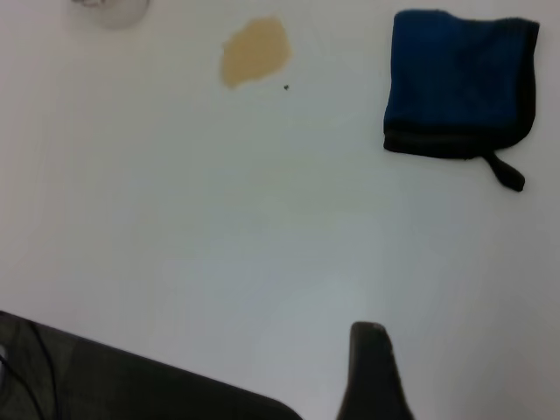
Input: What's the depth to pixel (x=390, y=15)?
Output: 0.456 m.
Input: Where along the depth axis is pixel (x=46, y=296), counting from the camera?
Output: 0.438 m.
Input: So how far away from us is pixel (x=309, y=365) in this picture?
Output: 0.383 m.
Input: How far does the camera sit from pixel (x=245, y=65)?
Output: 0.468 m.
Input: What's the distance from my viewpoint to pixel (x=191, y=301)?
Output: 0.413 m.
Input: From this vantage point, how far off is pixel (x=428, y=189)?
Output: 0.404 m.
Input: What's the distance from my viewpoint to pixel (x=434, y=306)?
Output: 0.378 m.
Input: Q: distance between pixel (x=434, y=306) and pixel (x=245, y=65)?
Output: 0.256 m.
